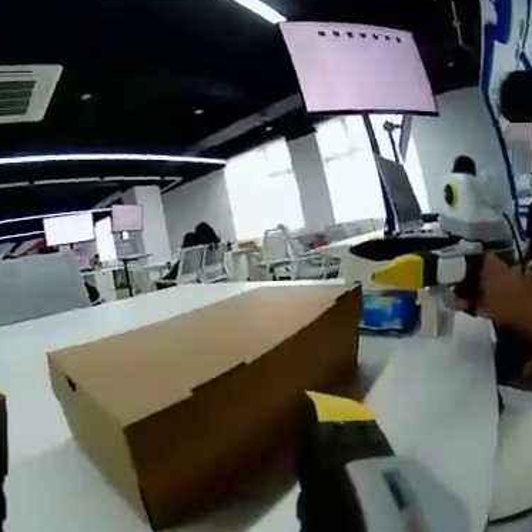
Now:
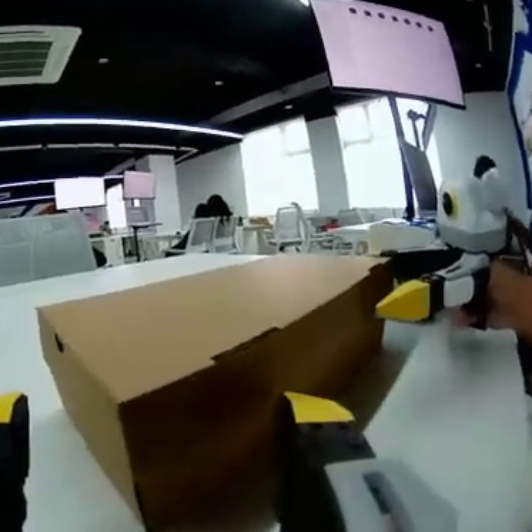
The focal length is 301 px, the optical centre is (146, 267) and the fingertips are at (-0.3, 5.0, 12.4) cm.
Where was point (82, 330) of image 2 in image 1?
[88, 368]
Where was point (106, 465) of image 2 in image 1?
[112, 479]
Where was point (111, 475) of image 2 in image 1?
[118, 487]
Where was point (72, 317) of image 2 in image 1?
[79, 358]
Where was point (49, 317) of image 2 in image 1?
[58, 360]
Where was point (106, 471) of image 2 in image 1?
[113, 483]
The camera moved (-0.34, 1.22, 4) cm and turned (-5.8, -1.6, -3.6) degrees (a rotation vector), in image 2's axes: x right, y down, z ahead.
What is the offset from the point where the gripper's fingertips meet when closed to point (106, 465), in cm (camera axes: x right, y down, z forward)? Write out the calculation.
Match in image 1: (112, 479)
Lens distortion: too large to triangulate
Estimated depth: about 13.5 cm
Right of the camera: about -2.2 cm
Down from the camera: about 10.6 cm
From the fingertips = (right, down, depth) - fingertips = (-2.2, 10.6, 13.5) - (-0.3, 5.0, 12.4) = (-1.9, 5.6, 1.1) cm
Is that point where the fingertips would close? no
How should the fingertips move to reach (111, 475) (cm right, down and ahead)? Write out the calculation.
Match in image 1: (118, 487)
Lens distortion: too large to triangulate
Estimated depth: about 13.0 cm
Right of the camera: about -1.8 cm
Down from the camera: about 10.9 cm
From the fingertips = (right, down, depth) - fingertips = (-1.8, 10.9, 13.0) - (-0.3, 5.0, 12.4) = (-1.5, 5.9, 0.6) cm
Is that point where the fingertips would close? no
